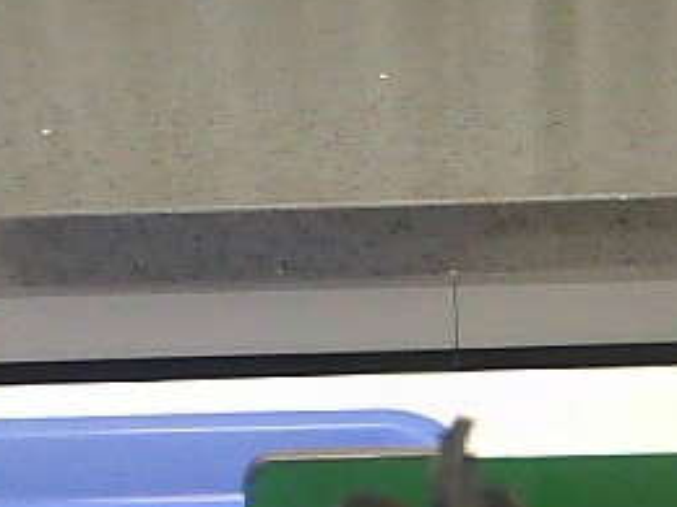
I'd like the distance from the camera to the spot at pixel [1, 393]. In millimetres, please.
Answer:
652 millimetres
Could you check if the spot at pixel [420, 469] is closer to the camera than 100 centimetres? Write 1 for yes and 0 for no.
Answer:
1
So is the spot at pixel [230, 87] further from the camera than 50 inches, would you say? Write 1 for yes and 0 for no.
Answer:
0
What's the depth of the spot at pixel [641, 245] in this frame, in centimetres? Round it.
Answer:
61 centimetres
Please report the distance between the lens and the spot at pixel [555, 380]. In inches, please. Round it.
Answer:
25 inches
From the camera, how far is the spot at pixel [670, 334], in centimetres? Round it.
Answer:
64 centimetres
